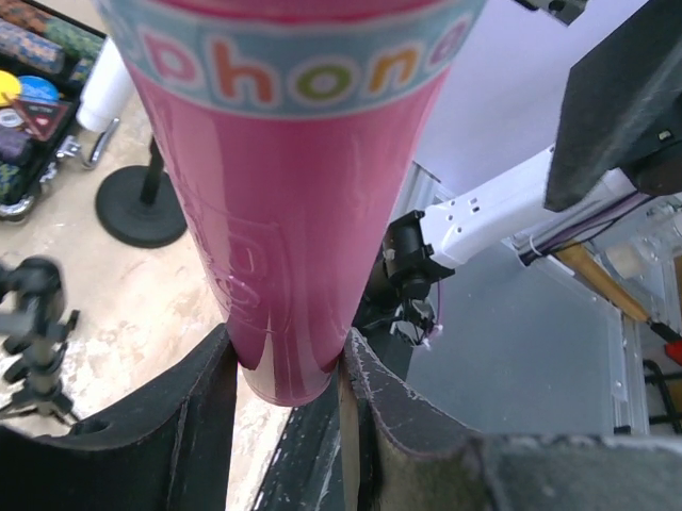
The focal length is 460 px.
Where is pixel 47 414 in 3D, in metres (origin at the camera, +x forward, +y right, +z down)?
(0.386, -0.261, 0.142)

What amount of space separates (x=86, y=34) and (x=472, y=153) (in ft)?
1.955

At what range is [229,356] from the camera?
0.118 m

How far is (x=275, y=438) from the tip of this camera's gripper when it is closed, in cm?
38.6

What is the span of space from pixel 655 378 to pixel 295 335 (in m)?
2.424

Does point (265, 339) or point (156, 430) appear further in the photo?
point (265, 339)

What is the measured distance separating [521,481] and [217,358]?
3.47 inches

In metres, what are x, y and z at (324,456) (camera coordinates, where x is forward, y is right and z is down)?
(0.501, -0.019, 0.221)

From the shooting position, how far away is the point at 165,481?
0.215ft

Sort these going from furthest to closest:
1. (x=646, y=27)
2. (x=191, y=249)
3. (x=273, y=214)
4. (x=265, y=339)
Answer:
(x=191, y=249) > (x=646, y=27) > (x=265, y=339) > (x=273, y=214)

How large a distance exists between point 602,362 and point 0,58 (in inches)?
39.94

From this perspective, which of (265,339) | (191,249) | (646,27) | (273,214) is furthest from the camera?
(191,249)

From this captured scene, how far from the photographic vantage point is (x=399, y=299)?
1.945 ft

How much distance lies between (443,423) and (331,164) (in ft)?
0.154

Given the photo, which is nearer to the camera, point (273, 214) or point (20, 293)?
point (273, 214)

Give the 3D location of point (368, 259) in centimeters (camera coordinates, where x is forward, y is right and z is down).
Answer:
(8.2, 0.5, 0.1)

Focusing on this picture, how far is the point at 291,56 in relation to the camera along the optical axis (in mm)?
42

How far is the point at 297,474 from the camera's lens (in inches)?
18.85

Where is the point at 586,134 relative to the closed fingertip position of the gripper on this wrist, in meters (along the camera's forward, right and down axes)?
(0.008, 0.098, -0.065)

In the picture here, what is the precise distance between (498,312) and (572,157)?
638 millimetres

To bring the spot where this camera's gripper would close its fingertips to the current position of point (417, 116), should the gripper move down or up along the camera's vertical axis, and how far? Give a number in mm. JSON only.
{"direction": "up", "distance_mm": 42}

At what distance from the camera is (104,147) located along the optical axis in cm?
54.7

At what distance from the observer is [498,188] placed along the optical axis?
0.474 m

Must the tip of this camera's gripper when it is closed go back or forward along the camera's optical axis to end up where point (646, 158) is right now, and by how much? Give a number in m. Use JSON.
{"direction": "forward", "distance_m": 0.243}

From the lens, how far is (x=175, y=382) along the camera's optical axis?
3.66 inches

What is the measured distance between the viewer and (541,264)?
0.878 meters

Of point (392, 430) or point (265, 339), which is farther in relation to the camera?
point (265, 339)
